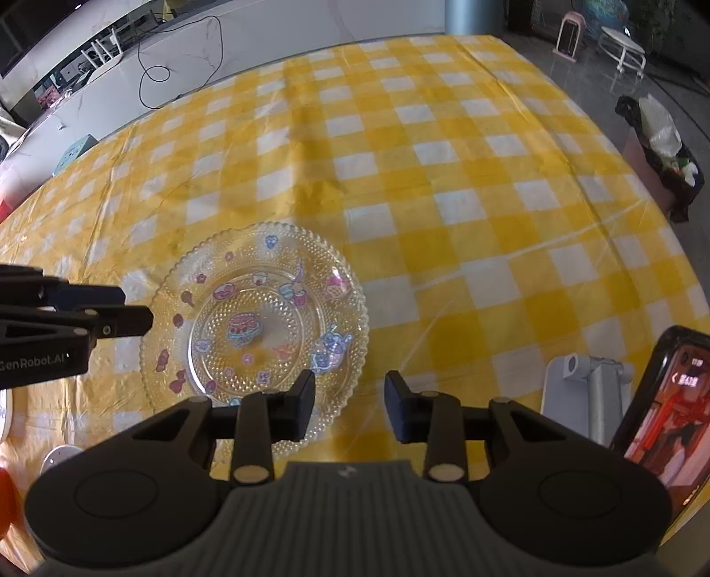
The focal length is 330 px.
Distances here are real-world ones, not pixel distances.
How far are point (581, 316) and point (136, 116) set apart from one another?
171.4cm

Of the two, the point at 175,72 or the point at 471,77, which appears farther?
the point at 175,72

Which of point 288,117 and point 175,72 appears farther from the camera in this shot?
point 175,72

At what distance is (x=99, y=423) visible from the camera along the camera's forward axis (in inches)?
7.38

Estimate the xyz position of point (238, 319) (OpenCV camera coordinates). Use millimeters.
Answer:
(-70, 13, 202)

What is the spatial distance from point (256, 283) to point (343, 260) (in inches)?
2.29

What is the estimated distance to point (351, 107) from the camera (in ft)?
0.916

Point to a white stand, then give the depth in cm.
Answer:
(585, 394), 14.3 cm

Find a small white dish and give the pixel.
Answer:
(60, 455)

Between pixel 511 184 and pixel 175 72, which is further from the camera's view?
pixel 175 72

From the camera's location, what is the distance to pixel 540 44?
1037 millimetres

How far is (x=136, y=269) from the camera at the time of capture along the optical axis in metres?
0.237

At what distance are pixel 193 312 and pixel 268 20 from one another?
4.455ft

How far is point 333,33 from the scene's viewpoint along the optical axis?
1065 millimetres

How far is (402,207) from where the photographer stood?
0.222 meters

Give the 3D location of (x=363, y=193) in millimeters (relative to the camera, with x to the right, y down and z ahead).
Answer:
(10, -76, 232)

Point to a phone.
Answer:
(666, 417)

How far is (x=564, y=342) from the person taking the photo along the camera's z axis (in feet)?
0.555

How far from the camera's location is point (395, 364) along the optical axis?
181 millimetres

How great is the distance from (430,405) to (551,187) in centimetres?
21.5
